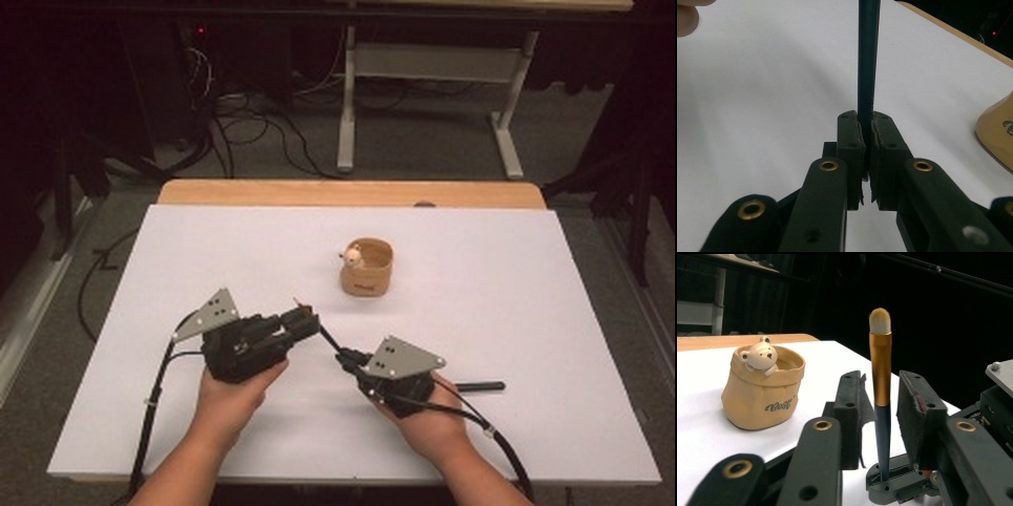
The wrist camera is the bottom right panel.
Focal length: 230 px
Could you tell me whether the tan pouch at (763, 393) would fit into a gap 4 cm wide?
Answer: No.
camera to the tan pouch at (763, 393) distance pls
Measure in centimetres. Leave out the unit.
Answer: 23.6
